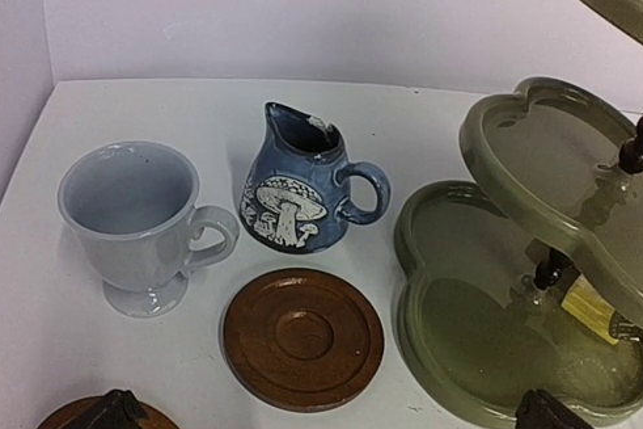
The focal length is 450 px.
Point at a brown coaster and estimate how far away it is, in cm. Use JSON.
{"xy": [304, 336], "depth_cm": 29.5}
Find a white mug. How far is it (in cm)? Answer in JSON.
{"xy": [126, 198], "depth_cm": 28.7}
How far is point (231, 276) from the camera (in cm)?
32.9
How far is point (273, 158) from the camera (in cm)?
32.8
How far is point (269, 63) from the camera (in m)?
0.571
